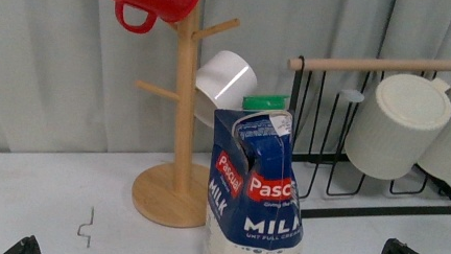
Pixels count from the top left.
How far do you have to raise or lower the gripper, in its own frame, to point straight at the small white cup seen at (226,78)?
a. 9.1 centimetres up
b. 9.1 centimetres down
b
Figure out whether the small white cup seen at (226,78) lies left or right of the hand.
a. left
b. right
b
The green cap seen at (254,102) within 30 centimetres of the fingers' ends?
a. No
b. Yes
b
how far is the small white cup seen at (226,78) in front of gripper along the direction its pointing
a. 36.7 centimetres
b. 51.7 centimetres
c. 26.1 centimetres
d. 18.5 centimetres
a
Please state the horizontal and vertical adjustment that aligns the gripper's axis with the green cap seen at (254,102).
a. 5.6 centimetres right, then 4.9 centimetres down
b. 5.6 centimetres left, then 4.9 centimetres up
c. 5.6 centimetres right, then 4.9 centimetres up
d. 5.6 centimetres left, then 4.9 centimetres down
a
